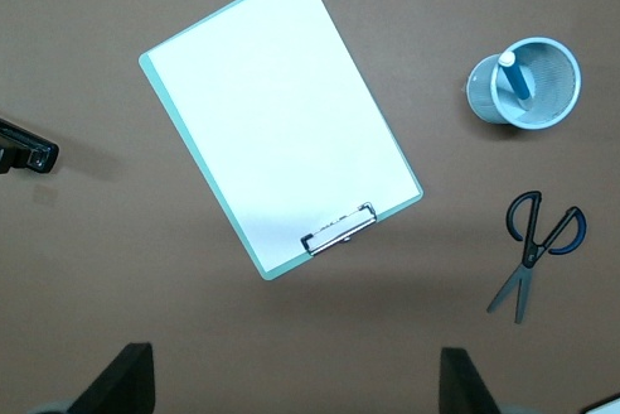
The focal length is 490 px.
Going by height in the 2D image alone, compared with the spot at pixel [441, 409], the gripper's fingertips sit higher.
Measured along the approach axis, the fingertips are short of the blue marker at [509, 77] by 34 cm.
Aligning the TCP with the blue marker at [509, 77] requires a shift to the right.
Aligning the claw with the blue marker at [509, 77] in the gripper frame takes 19 cm to the right and 13 cm up.
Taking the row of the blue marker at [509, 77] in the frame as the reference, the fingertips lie below it.
